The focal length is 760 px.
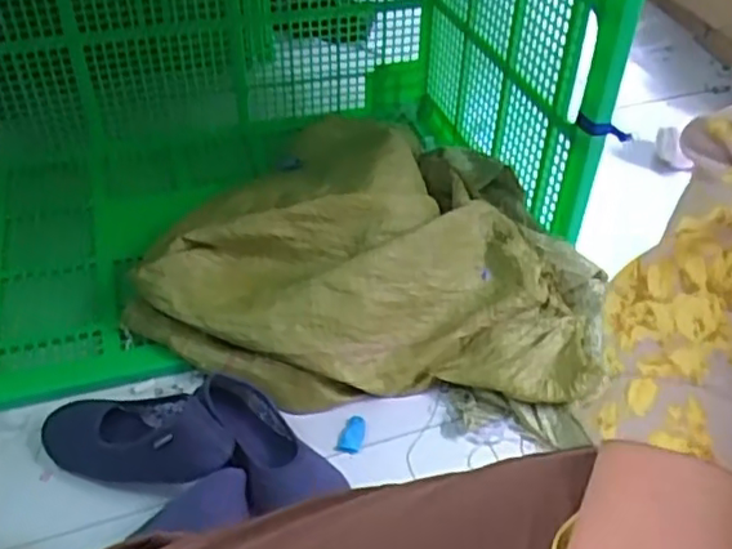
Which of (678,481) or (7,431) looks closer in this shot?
(678,481)

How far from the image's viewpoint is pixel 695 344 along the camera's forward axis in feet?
0.881

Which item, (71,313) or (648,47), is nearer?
(71,313)

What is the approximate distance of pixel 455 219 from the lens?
1058 millimetres

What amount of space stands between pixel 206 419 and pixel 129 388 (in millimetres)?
183

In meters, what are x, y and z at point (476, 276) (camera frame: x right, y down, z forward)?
(0.153, 0.003, 1.052)

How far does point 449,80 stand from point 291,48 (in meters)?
0.294

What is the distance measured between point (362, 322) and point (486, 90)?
509 mm

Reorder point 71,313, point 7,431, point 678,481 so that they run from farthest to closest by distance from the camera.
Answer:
1. point 71,313
2. point 7,431
3. point 678,481

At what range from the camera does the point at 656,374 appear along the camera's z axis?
0.876 feet

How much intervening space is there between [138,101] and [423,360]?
28.05 inches

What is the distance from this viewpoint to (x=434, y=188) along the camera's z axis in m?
1.216

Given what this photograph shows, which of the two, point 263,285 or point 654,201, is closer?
point 263,285

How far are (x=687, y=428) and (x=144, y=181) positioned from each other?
4.041ft

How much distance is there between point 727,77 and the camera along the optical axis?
1.662 metres

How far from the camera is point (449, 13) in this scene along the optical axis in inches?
53.00

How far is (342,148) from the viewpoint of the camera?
49.71 inches

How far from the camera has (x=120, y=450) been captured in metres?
0.853

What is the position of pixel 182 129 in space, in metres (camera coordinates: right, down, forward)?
(-0.333, -0.263, 1.374)

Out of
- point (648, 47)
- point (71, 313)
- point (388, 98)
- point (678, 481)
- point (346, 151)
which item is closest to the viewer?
point (678, 481)

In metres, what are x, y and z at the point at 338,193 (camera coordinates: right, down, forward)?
(-0.037, -0.107, 1.004)

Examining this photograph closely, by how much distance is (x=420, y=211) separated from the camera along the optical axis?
41.16 inches

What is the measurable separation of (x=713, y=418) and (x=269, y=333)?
749 mm
